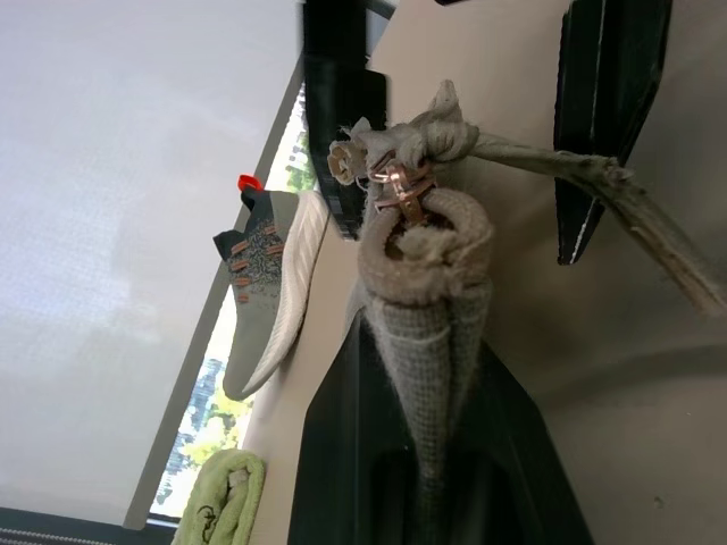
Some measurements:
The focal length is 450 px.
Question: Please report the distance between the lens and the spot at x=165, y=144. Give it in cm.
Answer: Approximately 71.4 centimeters.

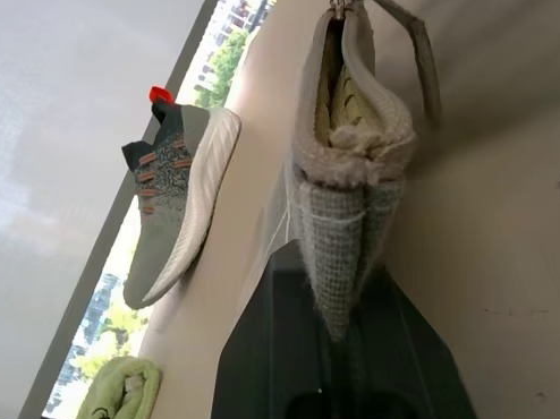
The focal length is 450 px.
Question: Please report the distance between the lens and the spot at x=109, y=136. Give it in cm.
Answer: Approximately 72.8 centimeters.

